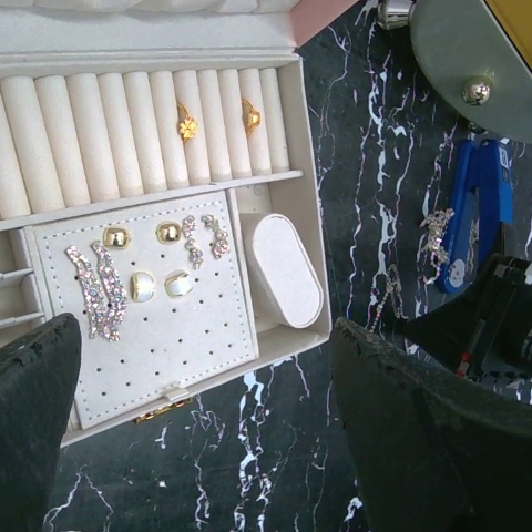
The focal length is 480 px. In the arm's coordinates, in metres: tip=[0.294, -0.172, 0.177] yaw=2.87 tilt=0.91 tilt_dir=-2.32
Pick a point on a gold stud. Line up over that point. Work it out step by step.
Gold stud: at (116, 237)
Spot straight below the gripper: (108, 291)
Error right in the image: about 0.004 m
Error up in the image: about 0.025 m
Image right, in the arm's axes = (cos(yaw), sin(yaw)) = (cos(2.87), sin(2.87)) = (-0.963, 0.268)
Image up, in the arm's axes = (-sin(yaw), cos(yaw)) = (-0.268, -0.963)
Move = error right * image right + error up * image up = 0.004 * (-0.963, 0.268) + 0.025 * (-0.268, -0.963) = (-0.011, -0.023) m
Goal = tip + move = (0.294, -0.172) + (-0.011, -0.023) = (0.283, -0.195) m
Length of the move = sqrt((-0.011)^2 + (-0.023)^2) = 0.025 m
Already lined up (within 0.02 m)? 0.025 >= 0.02, so no
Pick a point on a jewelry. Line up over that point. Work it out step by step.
Jewelry: at (221, 237)
Spot straight below the gripper: (108, 291)
Error right in the image: about 0.062 m
Error up in the image: about 0.024 m
Image right, in the arm's axes = (cos(yaw), sin(yaw)) = (cos(2.87), sin(2.87)) = (-0.963, 0.268)
Image up, in the arm's axes = (-sin(yaw), cos(yaw)) = (-0.268, -0.963)
Move = error right * image right + error up * image up = 0.062 * (-0.963, 0.268) + 0.024 * (-0.268, -0.963) = (-0.066, -0.006) m
Goal = tip + move = (0.294, -0.172) + (-0.066, -0.006) = (0.228, -0.178) m
Length of the move = sqrt((-0.066)^2 + (-0.006)^2) = 0.066 m
Already lined up (within 0.02 m)? 0.066 >= 0.02, so no
